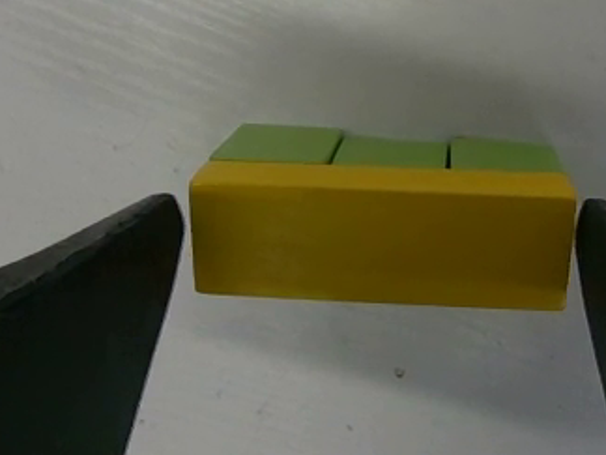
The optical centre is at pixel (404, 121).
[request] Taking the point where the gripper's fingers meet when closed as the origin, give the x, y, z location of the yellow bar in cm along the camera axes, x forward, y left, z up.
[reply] [-0.4, 1.7, -0.2]
